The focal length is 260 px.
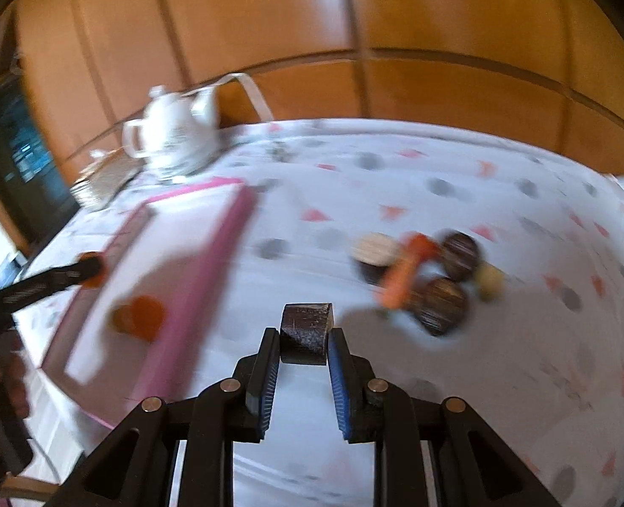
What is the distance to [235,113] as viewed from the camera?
0.484 m

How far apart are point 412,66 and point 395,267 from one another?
0.360 metres

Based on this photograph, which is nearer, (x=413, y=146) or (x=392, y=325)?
(x=392, y=325)

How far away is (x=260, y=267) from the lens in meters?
0.232

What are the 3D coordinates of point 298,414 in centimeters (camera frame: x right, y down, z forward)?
(-0.8, 9.9, 13.8)

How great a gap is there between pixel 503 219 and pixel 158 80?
737 millimetres

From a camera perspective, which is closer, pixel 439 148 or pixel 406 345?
pixel 406 345

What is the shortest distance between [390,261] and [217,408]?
158 mm

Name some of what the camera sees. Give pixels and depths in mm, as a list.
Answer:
- carrot (406,275): 182 mm
- tray (207,275): 218 mm

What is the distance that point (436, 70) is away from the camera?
312 millimetres

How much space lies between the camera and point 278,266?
23.1 centimetres

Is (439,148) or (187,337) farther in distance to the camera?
(439,148)

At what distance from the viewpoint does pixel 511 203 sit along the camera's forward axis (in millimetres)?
251

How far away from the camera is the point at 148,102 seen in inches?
19.89

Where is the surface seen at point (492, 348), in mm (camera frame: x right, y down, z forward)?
(132, 67, 147)

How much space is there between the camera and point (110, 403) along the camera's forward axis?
0.474ft

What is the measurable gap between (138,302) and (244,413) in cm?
16.4

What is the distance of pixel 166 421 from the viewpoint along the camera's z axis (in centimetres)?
5.7
